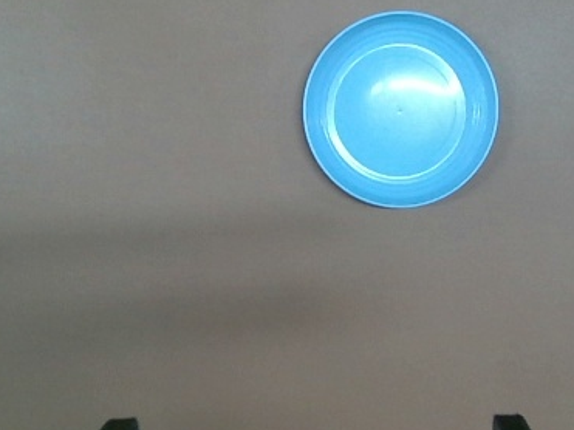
Tell me the width of the blue plate in the real world. Answer in a sentence.
=> The blue plate has a width of 19.5 centimeters.
depth from camera for the blue plate
Answer in a sentence.
=> In camera coordinates, the blue plate has a depth of 62.2 centimeters.
